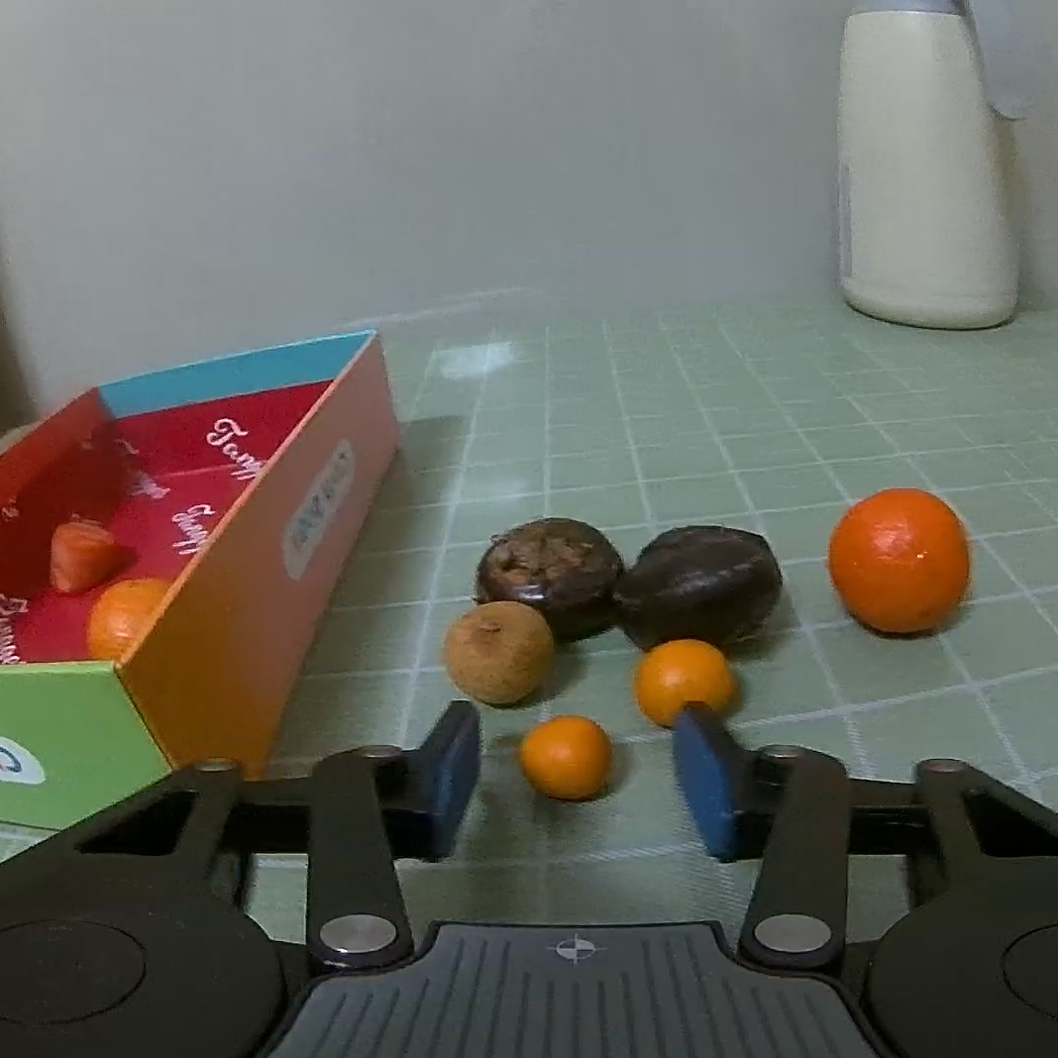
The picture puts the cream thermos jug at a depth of 35.3 cm.
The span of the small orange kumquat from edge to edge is 2.0 cm.
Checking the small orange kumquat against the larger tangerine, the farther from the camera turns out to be the larger tangerine.
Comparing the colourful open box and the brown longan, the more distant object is the colourful open box.
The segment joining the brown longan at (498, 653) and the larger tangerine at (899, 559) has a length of 10.1 cm.
